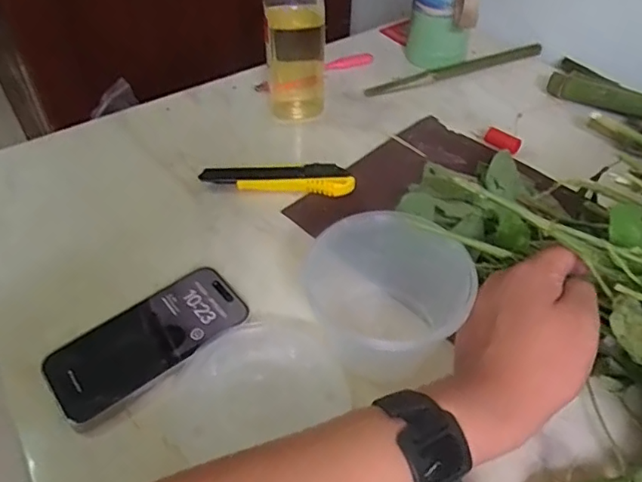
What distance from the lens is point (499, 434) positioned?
1.004ft

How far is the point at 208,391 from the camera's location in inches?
15.20

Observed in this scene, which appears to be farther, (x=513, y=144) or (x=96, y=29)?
(x=96, y=29)

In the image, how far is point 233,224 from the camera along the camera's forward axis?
522 mm

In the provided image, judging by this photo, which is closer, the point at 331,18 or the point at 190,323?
the point at 190,323

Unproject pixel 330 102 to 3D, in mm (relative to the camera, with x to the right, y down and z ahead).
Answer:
(11, -165, 664)

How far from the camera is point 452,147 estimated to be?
0.593 metres

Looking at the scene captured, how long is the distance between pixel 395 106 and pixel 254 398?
0.411 m

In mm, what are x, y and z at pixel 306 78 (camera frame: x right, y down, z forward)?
(-17, -185, 632)

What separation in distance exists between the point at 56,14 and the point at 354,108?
42.6 centimetres

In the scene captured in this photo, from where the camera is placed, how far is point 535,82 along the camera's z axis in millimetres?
689

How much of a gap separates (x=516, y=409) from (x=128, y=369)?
0.857 feet

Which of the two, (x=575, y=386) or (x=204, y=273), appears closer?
(x=575, y=386)

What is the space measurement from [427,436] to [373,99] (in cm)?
47.4

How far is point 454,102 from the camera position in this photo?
659 mm

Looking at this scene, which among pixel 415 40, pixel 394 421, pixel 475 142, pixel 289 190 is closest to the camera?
pixel 394 421

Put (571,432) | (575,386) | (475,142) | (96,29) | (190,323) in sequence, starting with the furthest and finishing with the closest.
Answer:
(96,29) → (475,142) → (190,323) → (571,432) → (575,386)

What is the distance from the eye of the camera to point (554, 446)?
1.215 feet

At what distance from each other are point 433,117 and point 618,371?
13.75 inches

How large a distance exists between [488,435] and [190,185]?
37.0cm

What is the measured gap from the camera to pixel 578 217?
1.520ft

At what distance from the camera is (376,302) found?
0.444 metres

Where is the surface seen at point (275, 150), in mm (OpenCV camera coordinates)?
(-57, -112, 690)
